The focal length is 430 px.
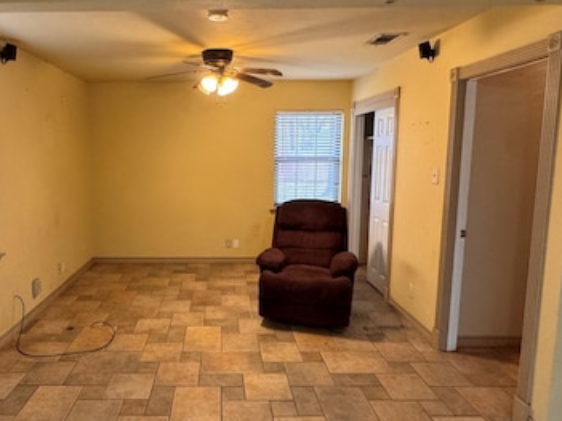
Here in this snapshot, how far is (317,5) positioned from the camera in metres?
2.12

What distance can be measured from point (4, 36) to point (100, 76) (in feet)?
6.15

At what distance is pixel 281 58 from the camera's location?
4.10m

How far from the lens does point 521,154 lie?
350 centimetres

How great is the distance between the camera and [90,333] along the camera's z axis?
3.49 metres

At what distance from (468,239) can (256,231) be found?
2.86m

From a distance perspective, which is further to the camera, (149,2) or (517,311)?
(517,311)

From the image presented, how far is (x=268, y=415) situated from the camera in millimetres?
2587

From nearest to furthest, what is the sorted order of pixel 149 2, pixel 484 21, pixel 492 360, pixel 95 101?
pixel 149 2
pixel 484 21
pixel 492 360
pixel 95 101

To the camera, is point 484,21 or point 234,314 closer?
point 484,21

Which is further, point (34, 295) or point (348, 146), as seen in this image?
point (348, 146)

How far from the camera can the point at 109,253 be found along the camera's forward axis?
5.58 meters

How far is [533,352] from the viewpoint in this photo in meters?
2.63

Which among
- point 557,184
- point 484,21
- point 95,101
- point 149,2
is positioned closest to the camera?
point 149,2

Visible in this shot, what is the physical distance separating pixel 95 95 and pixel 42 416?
13.3ft

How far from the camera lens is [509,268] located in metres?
3.65

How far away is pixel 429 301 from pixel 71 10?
10.8ft

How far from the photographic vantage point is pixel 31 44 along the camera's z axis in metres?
3.19

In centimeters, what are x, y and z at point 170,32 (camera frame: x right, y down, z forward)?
(-80, -127, 297)

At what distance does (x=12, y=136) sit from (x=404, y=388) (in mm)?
3472

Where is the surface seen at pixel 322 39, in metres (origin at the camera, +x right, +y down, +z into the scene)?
(0.29, -1.32, 3.37)

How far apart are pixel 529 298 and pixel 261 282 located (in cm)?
199

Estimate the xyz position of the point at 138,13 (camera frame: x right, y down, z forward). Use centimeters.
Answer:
(-87, -119, 246)
